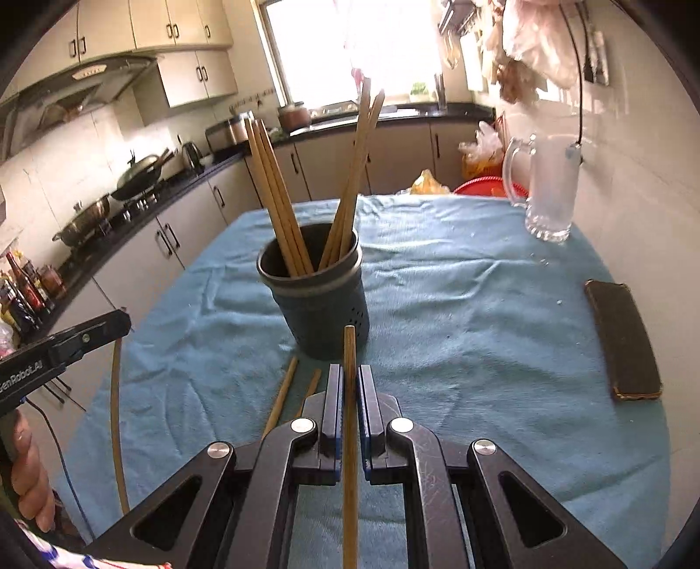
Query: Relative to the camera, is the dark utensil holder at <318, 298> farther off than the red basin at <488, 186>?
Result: no
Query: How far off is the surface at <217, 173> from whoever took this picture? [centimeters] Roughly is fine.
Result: 121 centimeters
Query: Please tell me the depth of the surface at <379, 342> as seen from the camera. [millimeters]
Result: 250 millimeters
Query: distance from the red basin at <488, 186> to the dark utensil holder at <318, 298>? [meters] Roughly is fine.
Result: 0.82 meters
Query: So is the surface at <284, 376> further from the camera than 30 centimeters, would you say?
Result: no
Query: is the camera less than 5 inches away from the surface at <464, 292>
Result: no
